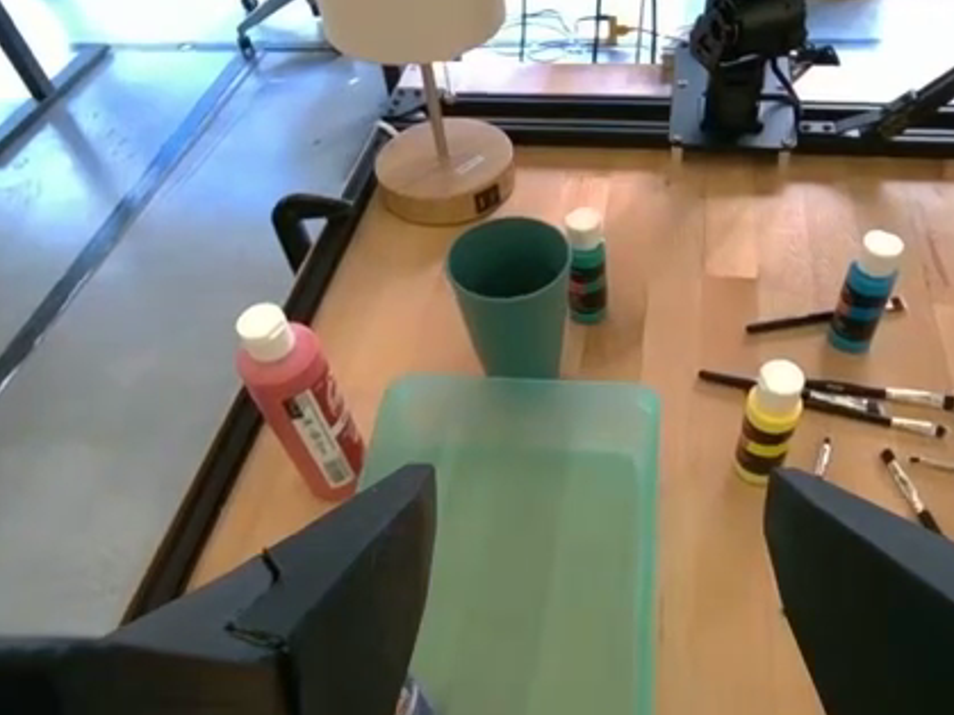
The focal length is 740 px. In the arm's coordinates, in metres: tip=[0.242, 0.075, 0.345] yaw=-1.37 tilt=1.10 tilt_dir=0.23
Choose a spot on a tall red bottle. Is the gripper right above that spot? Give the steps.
Tall red bottle: pixel (283, 365)
Going straight down, the gripper lands: below the picture
Gap right in the picture ≈ -0.171 m
Gap up in the picture ≈ 0.235 m
Picture right, in the arm's axes = (cos(yaw), sin(yaw)) = (cos(-1.37), sin(-1.37)) = (0.199, -0.980)
Picture up, in the arm's axes = (-sin(yaw), cos(yaw)) = (0.980, 0.199)
Move = gap right × picture right + gap up × picture up = -0.171 × (0.199, -0.980) + 0.235 × (0.980, 0.199) = (0.196, 0.214) m
Goal = tip + move = (0.242, 0.075) + (0.196, 0.214) = (0.438, 0.289) m
Distance to move = √(0.196² + 0.214²) = 0.290 m
Lined up (within 0.02 m)? 0.290 ≥ 0.02, so no
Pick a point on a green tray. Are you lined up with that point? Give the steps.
Green tray: pixel (536, 638)
Going straight down, the gripper lands: below the picture
Gap right in the picture ≈ -0.032 m
Gap up in the picture ≈ 0.127 m
Picture right, in the arm's axes = (cos(yaw), sin(yaw)) = (cos(-1.37), sin(-1.37)) = (0.199, -0.980)
Picture up, in the arm's axes = (-sin(yaw), cos(yaw)) = (0.980, 0.199)
Move = gap right × picture right + gap up × picture up = -0.032 × (0.199, -0.980) + 0.127 × (0.980, 0.199) = (0.118, 0.057) m
Goal = tip + move = (0.242, 0.075) + (0.118, 0.057) = (0.360, 0.132) m
Distance to move = √(0.118² + 0.057²) = 0.131 m
Lined up (within 0.02 m)? 0.131 ≥ 0.02, so no
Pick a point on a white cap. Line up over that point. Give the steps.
White cap: pixel (262, 326)
Going straight down, the gripper lands: below the picture
Gap right in the picture ≈ -0.176 m
Gap up in the picture ≈ 0.242 m
Picture right, in the arm's axes = (cos(yaw), sin(yaw)) = (cos(-1.37), sin(-1.37)) = (0.199, -0.980)
Picture up, in the arm's axes = (-sin(yaw), cos(yaw)) = (0.980, 0.199)
Move = gap right × picture right + gap up × picture up = -0.176 × (0.199, -0.980) + 0.242 × (0.980, 0.199) = (0.202, 0.221) m
Goal = tip + move = (0.242, 0.075) + (0.202, 0.221) = (0.444, 0.296) m
Distance to move = √(0.202² + 0.221²) = 0.299 m
Already lined up (within 0.02 m)? 0.299 ≥ 0.02, so no
